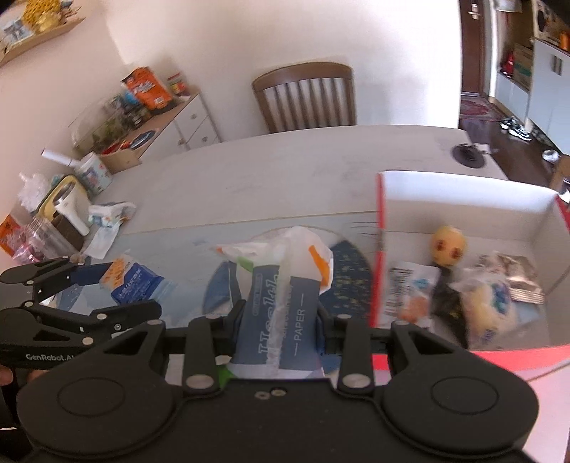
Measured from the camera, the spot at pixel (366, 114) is 114.8 centimeters away.
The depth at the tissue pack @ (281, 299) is 10.7 centimeters.
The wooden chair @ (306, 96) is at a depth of 111.2 centimeters.
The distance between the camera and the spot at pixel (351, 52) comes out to 92.0 centimeters.
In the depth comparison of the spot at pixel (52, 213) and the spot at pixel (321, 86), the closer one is the spot at pixel (52, 213).
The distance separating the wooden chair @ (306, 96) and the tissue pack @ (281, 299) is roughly 124.0 centimeters.
